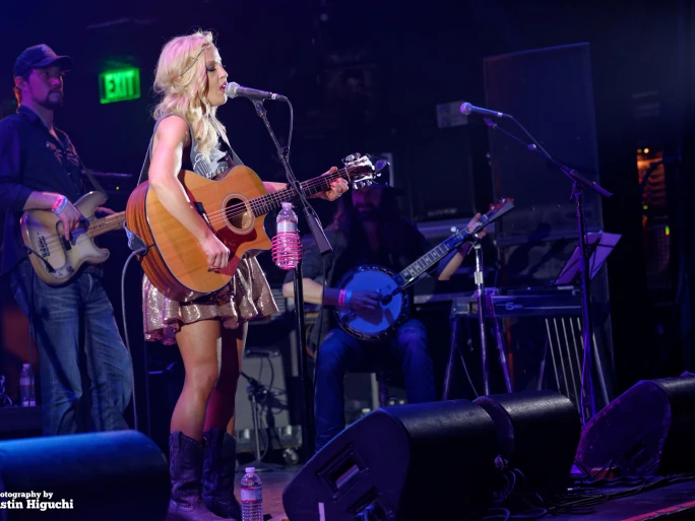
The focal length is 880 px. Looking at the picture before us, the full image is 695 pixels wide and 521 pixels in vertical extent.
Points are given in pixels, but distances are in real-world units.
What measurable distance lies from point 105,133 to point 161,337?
4103 mm

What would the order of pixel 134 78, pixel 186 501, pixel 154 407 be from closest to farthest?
pixel 186 501 < pixel 154 407 < pixel 134 78

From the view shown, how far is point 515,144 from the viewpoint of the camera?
6.14 metres

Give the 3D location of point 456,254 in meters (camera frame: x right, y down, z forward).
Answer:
(0.73, -0.04, 5.85)

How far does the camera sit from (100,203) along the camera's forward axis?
4819 millimetres

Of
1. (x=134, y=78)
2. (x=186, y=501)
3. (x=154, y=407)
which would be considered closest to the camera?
(x=186, y=501)

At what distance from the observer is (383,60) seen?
7.95 meters

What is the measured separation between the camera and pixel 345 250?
19.6 feet

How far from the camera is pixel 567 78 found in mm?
6027

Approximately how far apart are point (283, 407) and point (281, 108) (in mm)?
2856

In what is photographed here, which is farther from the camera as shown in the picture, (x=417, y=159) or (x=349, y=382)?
(x=417, y=159)

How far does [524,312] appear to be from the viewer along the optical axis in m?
5.60

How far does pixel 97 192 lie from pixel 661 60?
466 cm

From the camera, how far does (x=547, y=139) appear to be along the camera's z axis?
605cm

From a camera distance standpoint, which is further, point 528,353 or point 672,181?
point 672,181

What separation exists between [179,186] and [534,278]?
3.34 meters

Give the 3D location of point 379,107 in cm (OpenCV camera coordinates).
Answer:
(29, -139, 793)

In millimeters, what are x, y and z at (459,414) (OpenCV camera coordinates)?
(382, 525, 2970)

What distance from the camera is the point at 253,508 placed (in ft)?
10.7

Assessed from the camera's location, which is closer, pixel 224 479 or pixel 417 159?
pixel 224 479

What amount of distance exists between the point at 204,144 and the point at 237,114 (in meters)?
4.17

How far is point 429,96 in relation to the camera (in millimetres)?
7956

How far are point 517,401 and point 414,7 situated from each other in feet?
16.9
